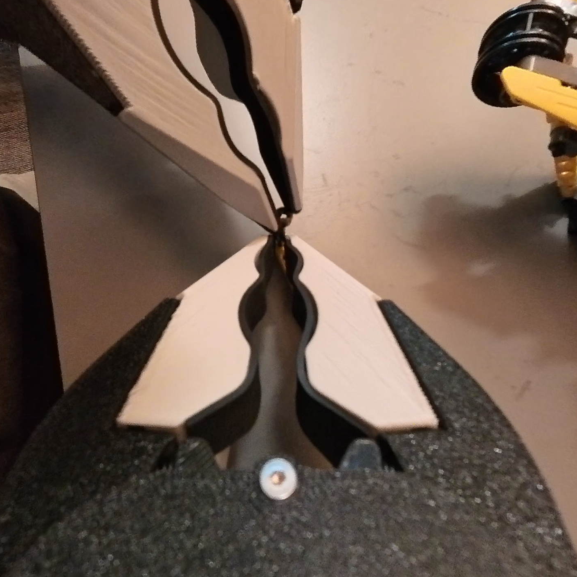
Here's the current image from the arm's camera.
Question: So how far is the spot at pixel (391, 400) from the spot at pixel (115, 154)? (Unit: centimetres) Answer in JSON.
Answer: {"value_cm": 17.7}

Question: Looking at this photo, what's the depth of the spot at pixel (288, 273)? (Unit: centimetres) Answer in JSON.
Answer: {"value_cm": 13.4}

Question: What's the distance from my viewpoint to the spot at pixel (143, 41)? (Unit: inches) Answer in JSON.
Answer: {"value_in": 3.2}

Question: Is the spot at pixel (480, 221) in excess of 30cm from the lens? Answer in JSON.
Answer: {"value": false}

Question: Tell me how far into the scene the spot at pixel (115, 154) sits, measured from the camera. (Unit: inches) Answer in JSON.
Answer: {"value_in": 6.6}

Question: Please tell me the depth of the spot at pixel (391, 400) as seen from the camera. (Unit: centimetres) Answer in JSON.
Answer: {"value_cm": 7.0}

